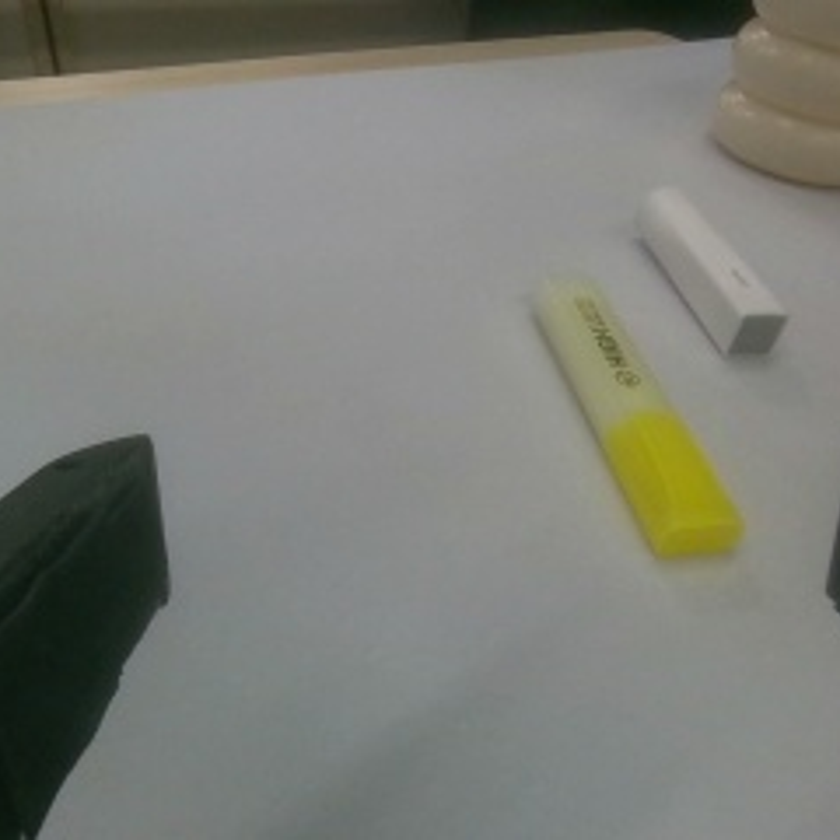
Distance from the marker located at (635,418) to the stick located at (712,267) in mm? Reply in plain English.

94 millimeters or so.

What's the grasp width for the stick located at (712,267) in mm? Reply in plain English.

About 25 millimeters across.

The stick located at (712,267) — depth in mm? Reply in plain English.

I'd estimate 278 millimeters.

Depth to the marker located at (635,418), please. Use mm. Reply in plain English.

216 millimeters from the camera.

